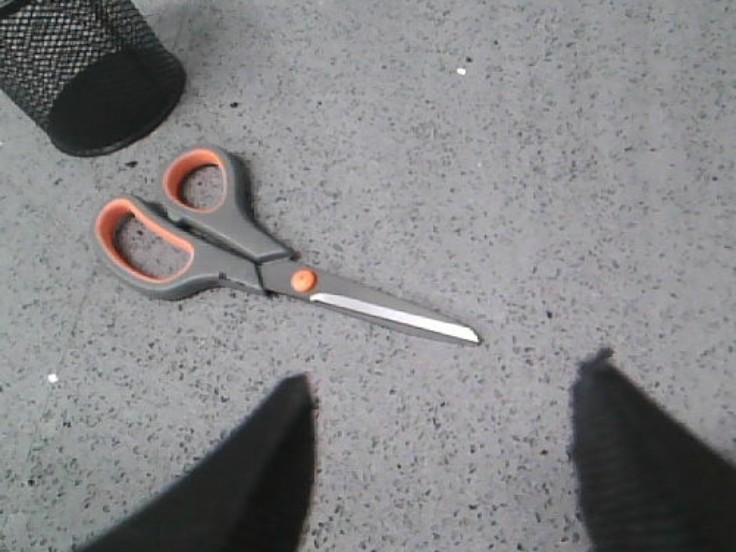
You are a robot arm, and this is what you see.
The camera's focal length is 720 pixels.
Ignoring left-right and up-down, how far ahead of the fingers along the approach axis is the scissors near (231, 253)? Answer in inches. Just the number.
7.7
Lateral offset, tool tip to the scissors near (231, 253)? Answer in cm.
9.3 to the left
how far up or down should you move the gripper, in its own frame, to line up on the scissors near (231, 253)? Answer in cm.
5.2 down
